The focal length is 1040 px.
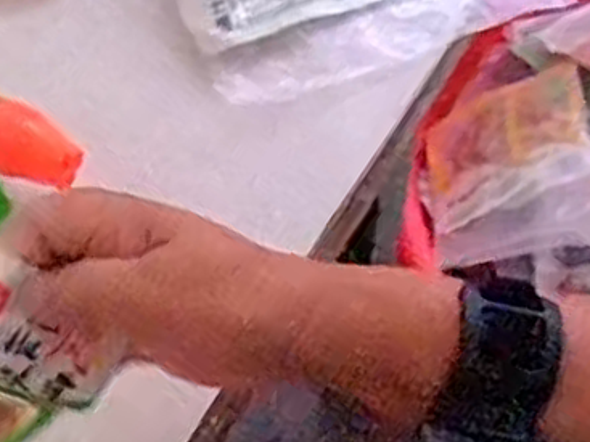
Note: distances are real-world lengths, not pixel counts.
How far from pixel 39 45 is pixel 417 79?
193 millimetres

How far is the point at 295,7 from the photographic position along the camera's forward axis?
53.8cm

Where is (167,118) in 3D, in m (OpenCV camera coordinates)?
(-0.063, -0.050, 0.523)

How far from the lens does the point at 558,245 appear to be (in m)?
0.783

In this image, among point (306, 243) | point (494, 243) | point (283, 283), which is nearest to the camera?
point (283, 283)

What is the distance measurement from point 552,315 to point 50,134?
234 millimetres

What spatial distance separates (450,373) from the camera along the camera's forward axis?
1.140 feet

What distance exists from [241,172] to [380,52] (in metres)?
0.092

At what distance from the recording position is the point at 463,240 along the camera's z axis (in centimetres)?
80.5

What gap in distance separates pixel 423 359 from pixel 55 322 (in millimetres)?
123

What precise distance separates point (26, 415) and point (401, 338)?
135 mm

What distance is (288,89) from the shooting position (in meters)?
0.521

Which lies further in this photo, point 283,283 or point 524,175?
point 524,175

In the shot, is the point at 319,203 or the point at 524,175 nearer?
the point at 319,203

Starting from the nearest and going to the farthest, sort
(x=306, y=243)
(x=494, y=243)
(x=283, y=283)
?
(x=283, y=283), (x=306, y=243), (x=494, y=243)

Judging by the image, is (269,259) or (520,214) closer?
(269,259)

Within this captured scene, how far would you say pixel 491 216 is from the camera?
807 mm

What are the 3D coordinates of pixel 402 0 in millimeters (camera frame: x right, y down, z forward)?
(55, -110, 545)

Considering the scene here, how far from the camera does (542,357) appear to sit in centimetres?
35.5

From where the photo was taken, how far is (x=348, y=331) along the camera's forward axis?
34.6 centimetres

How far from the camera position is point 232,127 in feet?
1.697

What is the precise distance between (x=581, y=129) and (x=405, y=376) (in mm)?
545

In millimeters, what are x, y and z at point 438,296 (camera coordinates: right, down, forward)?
(49, 26, 357)
